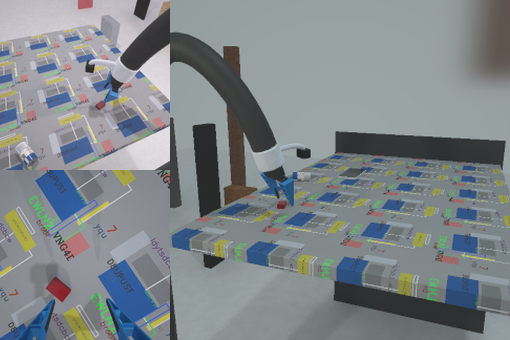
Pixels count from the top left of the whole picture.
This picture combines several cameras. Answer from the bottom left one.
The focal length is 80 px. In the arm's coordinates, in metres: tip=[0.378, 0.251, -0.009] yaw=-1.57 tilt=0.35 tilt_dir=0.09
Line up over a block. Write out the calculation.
Block: at (58, 289)
Going straight down, the gripper lands at: (80, 292)
Gap right in the image ≈ -0.031 m
Gap up in the image ≈ 0.009 m
Image right, in the arm's axes = (cos(yaw), sin(yaw)) = (cos(-1.57), sin(-1.57)) = (0.001, -1.000)
Image up, in the arm's axes = (-sin(yaw), cos(yaw)) = (1.000, 0.001)
Move = gap right × image right + gap up × image up = -0.031 × (0.001, -1.000) + 0.009 × (1.000, 0.001) = (0.009, 0.031) m
New position = tip + move = (0.378, 0.251) + (0.009, 0.031) = (0.387, 0.282) m
Distance to move = √(0.009² + 0.031²) = 0.032 m
Lined up to begin with (within 0.02 m)? 0.032 ≥ 0.02, so no
